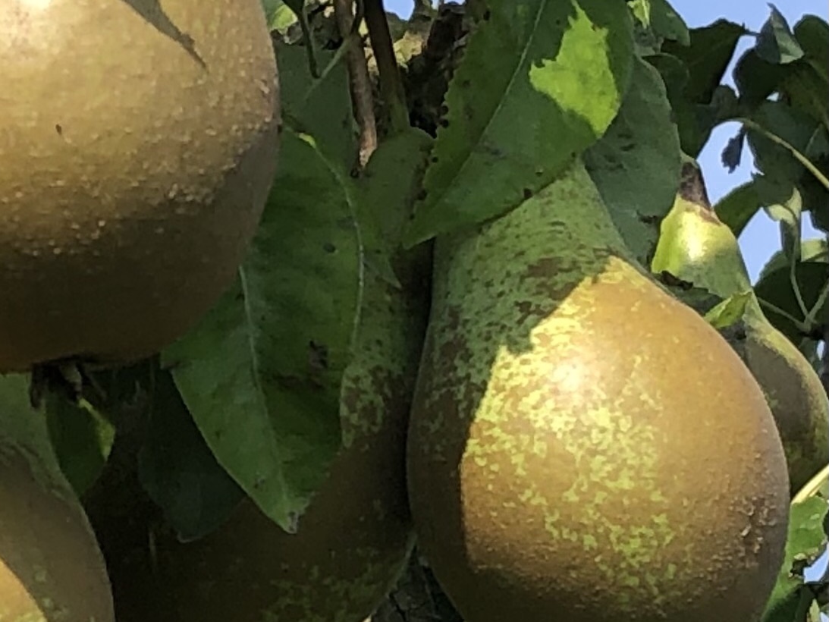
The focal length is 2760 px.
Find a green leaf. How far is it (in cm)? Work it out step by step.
Location: (278, 340)
Edge pixels: (263, 510), (313, 146)
Size in pixels = √((313 − 263)² + (510 − 146)²) = 367 px
Physical size ≈ 6.5 cm
Depth = focal length × physical size / size in pixels = 2760 × 6.5 / 367 = 48.9 cm
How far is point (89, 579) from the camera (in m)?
0.442
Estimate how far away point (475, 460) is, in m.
0.504
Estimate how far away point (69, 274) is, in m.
0.416
